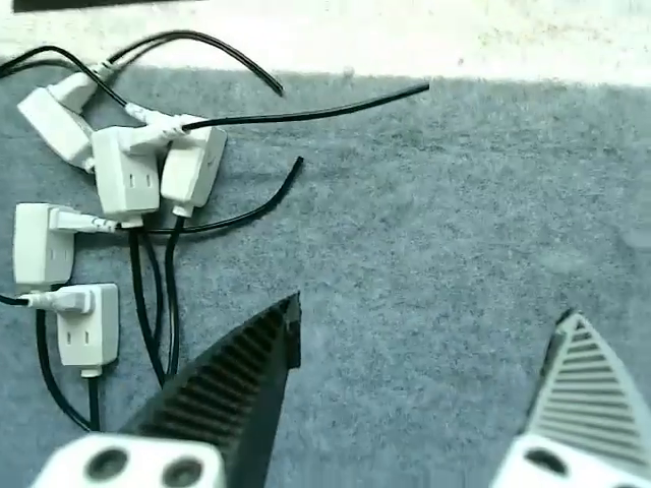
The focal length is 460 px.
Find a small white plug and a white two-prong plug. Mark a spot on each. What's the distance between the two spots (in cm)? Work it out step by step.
Small white plug: at (193, 160), depth ≈ 25.4 cm
White two-prong plug: at (86, 309), depth ≈ 26.8 cm
Offset across the image ≈ 10.7 cm
Depth offset = 26.8 - 25.4 = 1.4 cm
Distance = √(offset across the image² + depth offset²) = √(10.7² + 1.4²) = 10.8 cm
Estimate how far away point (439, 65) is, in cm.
26.2
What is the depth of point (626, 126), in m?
0.245
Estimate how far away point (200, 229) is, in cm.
27.2
